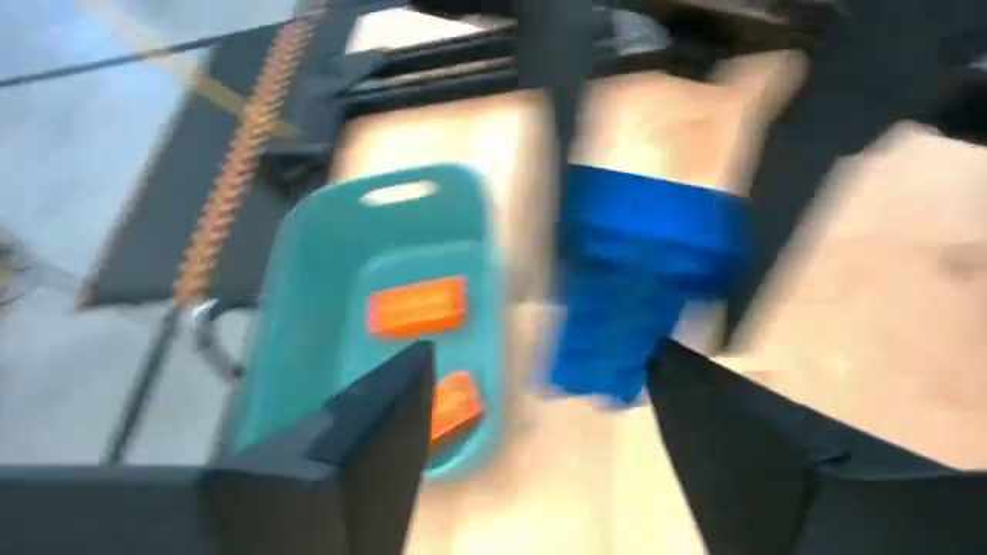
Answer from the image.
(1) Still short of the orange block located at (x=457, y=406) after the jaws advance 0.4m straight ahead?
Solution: no
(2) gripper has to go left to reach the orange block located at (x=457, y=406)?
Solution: yes
